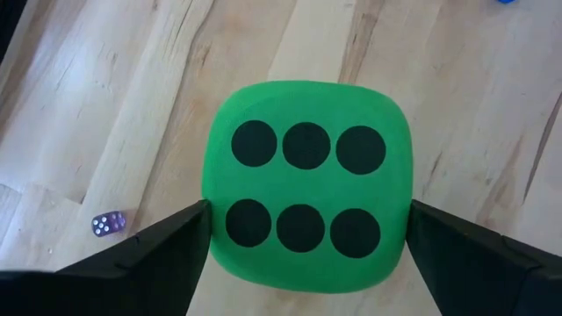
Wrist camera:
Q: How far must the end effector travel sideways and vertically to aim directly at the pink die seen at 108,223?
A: Move 12.1 cm left and 4.3 cm down to align with the pink die seen at 108,223.
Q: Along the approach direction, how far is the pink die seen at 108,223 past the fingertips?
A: That'd be 5.7 cm.
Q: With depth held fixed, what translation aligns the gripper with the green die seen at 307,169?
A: Move 0.1 cm left and 1.8 cm up to align with the green die seen at 307,169.
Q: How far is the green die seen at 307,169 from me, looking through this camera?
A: The green die seen at 307,169 sits about 10.1 cm away.
